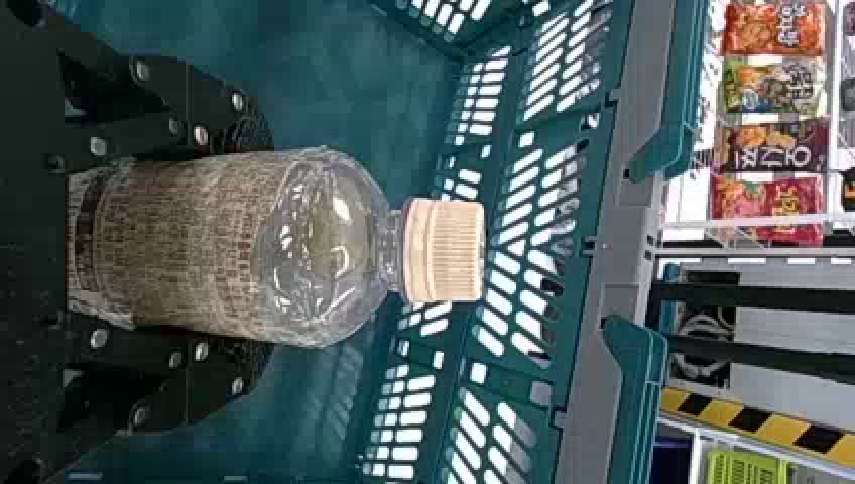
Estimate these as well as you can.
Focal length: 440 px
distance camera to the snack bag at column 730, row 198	1.10 m
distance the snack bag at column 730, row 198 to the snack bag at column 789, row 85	0.32 m
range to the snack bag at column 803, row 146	1.06 m
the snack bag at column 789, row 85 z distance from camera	1.10 m
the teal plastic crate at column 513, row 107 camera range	0.35 m
